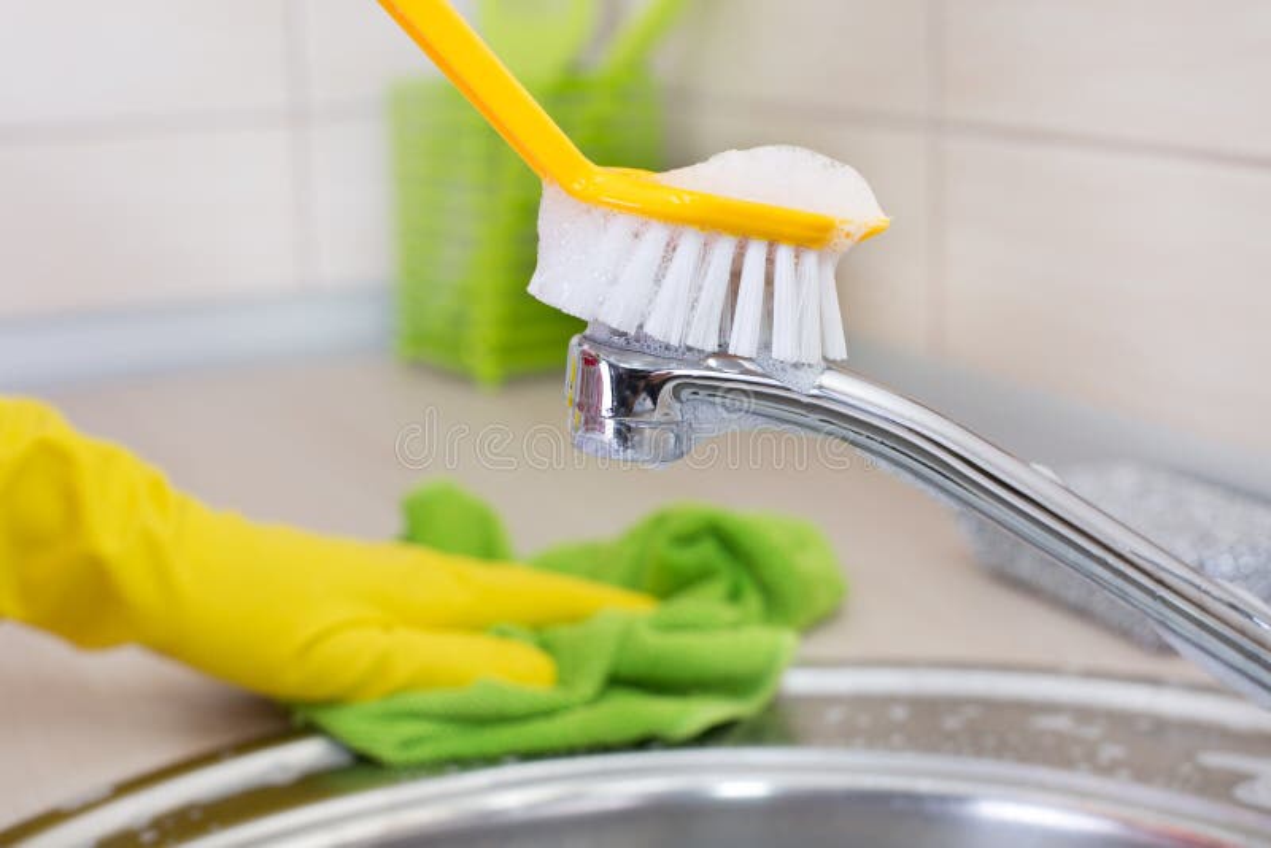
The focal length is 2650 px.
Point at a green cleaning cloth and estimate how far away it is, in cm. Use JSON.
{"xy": [617, 653], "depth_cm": 94.1}
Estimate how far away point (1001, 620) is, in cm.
102.9
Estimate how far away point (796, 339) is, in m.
0.688
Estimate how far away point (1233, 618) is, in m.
0.716
